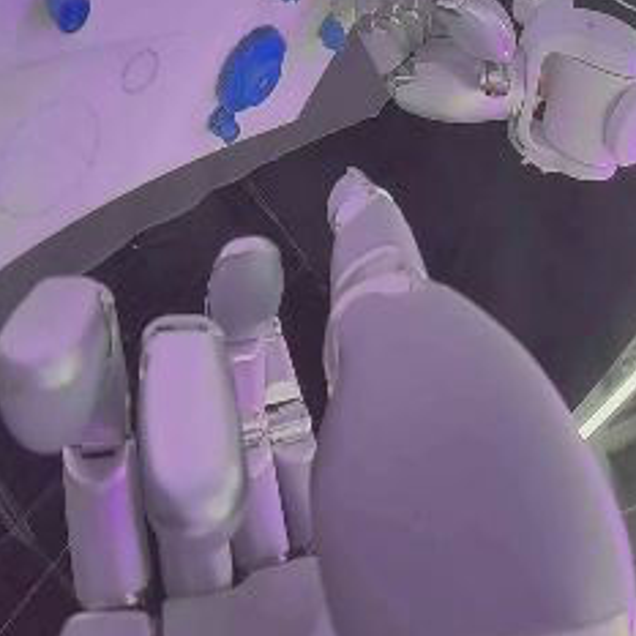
How far into the scene is pixel <249, 15>, counting from the camera, in m? Answer: 0.211 meters.
Find the depth of pixel <197, 88>. Report lengths in m. Answer: 0.229 meters from the camera.
Nearer to camera: pixel <631, 509>, or pixel <42, 159>? Answer: pixel <42, 159>
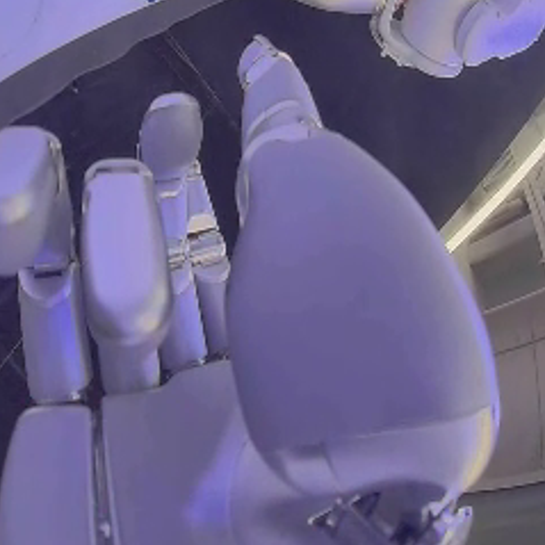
How far into the scene is pixel <505, 251>, counting from the camera, in m? Answer: 2.242 meters.
Find the depth of pixel <96, 19>. Report lengths in m. Answer: 0.200 meters from the camera.
Nearer to camera: pixel <445, 188>, or pixel <213, 80>? Answer: pixel <213, 80>
